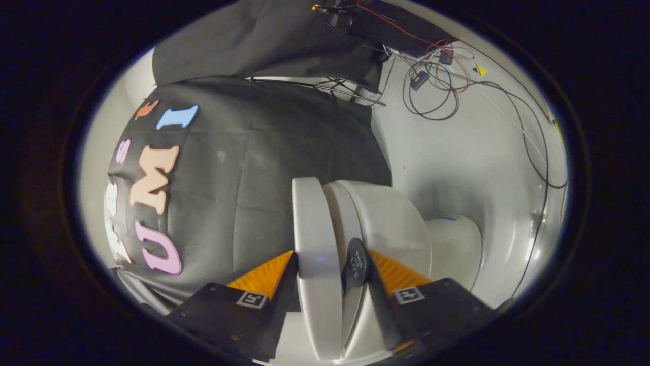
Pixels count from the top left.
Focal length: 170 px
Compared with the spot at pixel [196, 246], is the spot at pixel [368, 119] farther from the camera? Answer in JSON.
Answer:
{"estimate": true}
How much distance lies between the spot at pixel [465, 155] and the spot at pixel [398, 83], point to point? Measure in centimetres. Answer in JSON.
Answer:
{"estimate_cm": 62.0}
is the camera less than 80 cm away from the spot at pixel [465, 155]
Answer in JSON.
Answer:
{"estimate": true}
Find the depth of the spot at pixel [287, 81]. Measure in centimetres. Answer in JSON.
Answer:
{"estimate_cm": 80.5}
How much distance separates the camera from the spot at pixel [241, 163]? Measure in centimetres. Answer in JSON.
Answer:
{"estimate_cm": 60.0}
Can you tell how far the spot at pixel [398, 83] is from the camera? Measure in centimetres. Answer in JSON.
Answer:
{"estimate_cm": 67.1}
